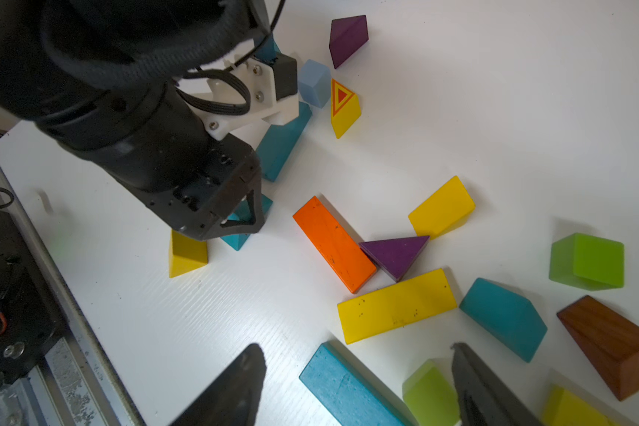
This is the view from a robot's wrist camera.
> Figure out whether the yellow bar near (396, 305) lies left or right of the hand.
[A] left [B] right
[B] right
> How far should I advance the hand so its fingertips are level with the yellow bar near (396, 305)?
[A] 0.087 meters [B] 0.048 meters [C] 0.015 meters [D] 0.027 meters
[A] 0.087 meters
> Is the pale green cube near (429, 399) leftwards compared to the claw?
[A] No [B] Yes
[A] No
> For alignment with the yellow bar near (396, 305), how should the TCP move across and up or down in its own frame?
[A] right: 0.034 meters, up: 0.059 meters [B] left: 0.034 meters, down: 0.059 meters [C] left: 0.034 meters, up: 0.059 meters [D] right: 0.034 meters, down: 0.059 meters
[D] right: 0.034 meters, down: 0.059 meters
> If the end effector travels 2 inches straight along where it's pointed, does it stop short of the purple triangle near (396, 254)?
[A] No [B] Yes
[B] Yes
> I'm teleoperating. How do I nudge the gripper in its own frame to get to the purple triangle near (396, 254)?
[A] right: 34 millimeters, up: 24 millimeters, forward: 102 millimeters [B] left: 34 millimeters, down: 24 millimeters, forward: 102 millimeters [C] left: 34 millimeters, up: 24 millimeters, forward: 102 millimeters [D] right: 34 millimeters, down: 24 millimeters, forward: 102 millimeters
[D] right: 34 millimeters, down: 24 millimeters, forward: 102 millimeters
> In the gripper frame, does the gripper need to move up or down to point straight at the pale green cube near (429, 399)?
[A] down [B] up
[A] down
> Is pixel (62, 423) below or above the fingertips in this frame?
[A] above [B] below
[B] below
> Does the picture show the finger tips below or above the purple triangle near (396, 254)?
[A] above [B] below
[B] below
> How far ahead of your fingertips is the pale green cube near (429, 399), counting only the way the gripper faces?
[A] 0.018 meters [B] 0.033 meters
[B] 0.033 meters
